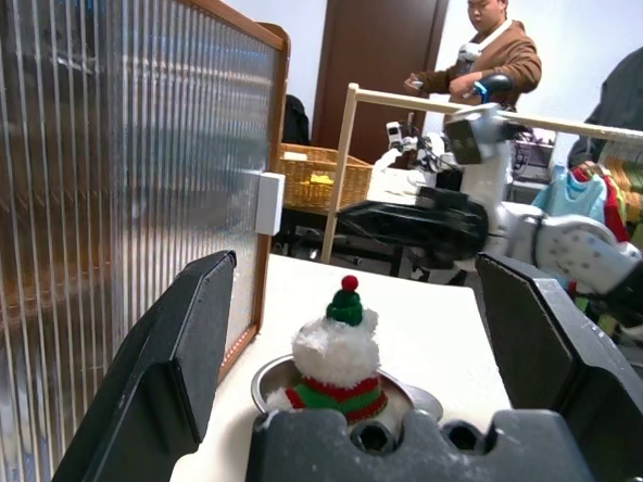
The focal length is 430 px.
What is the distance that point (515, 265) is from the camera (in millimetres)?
94

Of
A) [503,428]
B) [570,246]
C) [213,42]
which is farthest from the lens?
[570,246]

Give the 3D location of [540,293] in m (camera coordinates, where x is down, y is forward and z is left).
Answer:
(0.010, 0.082, -0.042)

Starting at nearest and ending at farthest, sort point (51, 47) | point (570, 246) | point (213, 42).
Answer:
point (51, 47) → point (213, 42) → point (570, 246)

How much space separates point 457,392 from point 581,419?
0.363m

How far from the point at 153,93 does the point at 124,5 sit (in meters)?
0.040

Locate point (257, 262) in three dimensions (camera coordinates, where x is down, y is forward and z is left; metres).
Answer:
(0.021, 0.419, 0.062)

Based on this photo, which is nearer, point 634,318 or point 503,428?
point 503,428

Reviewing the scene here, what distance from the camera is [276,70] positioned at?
0.354 meters

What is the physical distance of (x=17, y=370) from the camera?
16.1 centimetres

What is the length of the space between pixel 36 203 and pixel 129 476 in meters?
0.127

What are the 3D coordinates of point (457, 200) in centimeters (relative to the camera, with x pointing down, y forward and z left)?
(-3.1, 32.0, -10.2)

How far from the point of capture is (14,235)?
5.82 inches

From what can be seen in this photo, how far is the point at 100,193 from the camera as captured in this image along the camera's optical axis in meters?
0.184

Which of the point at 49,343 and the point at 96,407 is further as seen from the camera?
the point at 49,343

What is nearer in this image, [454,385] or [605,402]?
[605,402]

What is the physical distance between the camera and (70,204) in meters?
0.169

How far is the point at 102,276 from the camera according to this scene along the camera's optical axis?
195 millimetres

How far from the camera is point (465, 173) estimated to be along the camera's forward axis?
0.334m

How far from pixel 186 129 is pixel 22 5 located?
10.9cm

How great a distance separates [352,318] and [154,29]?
8.72 inches

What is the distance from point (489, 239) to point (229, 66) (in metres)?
0.223

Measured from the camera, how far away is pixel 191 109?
9.41 inches
